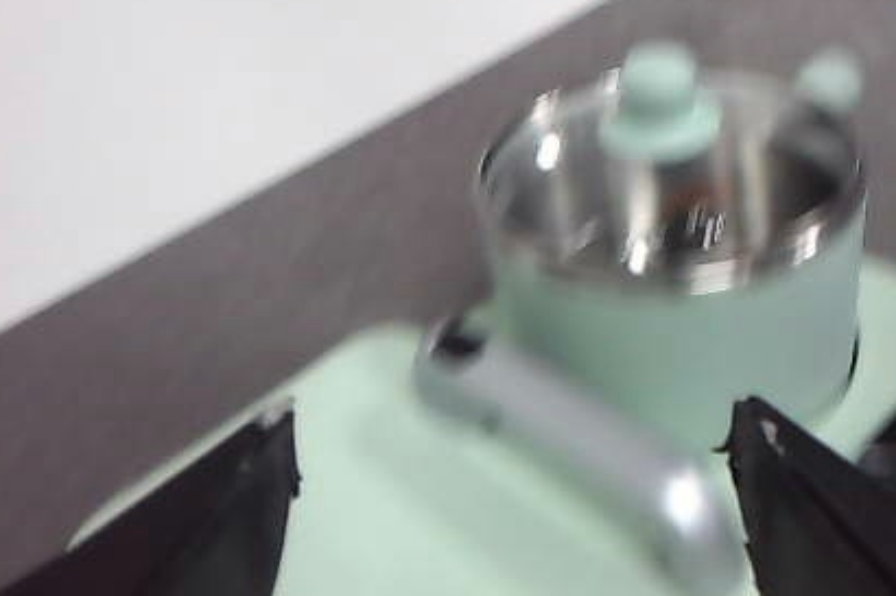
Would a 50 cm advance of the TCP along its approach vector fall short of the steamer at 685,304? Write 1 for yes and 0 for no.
0
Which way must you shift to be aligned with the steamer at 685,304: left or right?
Right
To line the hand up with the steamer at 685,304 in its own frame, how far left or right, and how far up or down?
Right by 5.9 cm; down by 8.6 cm
